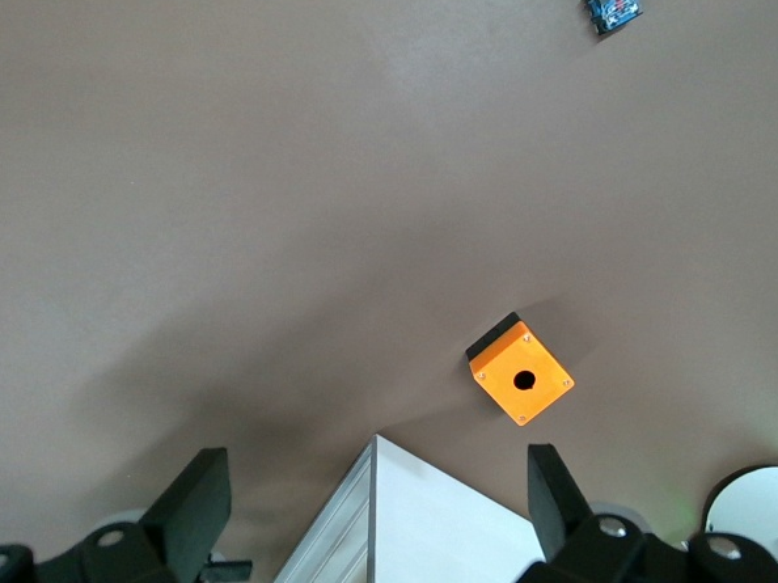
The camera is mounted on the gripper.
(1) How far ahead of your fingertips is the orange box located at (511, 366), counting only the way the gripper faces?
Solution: 32.6 centimeters
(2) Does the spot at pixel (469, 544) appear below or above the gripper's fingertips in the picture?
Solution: below
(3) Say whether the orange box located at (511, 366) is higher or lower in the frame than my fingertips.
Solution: higher
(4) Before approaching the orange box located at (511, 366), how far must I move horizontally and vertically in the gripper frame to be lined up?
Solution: right 11.2 centimeters, then down 7.2 centimeters
